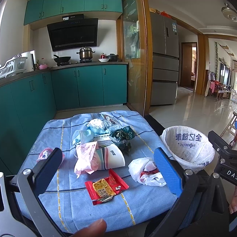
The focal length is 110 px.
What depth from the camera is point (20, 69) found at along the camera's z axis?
2.196ft

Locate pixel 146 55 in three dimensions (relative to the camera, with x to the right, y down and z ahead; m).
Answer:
(0.368, -0.770, 1.197)

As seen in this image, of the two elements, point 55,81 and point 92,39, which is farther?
point 92,39

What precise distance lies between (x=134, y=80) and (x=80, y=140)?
4.967 feet

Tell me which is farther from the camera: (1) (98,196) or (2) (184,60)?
(2) (184,60)

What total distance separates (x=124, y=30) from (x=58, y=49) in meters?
1.316

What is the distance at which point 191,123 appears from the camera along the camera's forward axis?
156.1cm

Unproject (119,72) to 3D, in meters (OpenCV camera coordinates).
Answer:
(0.034, -0.772, 1.772)

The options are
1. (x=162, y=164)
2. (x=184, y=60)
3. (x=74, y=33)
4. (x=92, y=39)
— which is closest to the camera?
(x=162, y=164)

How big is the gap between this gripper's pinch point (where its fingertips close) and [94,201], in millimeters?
173

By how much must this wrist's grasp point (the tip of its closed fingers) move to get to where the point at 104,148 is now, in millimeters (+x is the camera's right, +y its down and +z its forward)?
(-28, 57, 196)

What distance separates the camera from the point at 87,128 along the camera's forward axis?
445 millimetres

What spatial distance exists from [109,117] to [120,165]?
195 millimetres

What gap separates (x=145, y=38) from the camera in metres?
1.077

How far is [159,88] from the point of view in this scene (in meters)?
1.909

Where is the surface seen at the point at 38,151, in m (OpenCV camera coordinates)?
(-0.303, 0.128, 0.330)

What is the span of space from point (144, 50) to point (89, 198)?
150.9cm

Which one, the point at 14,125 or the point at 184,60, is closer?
the point at 14,125

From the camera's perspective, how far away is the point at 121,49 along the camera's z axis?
189.1 centimetres

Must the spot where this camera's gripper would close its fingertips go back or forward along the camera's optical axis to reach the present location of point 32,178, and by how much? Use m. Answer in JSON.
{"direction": "back", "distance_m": 0.077}

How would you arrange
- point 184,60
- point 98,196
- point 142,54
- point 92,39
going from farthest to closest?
point 184,60
point 92,39
point 142,54
point 98,196

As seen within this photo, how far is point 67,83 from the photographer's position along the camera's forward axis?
1.597 meters

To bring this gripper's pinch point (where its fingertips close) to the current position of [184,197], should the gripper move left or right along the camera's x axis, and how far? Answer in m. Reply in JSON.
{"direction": "right", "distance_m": 0.054}

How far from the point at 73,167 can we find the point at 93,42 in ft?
7.269

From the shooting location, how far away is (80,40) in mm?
1641

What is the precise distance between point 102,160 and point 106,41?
91.85 inches

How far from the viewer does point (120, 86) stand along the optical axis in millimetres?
1884
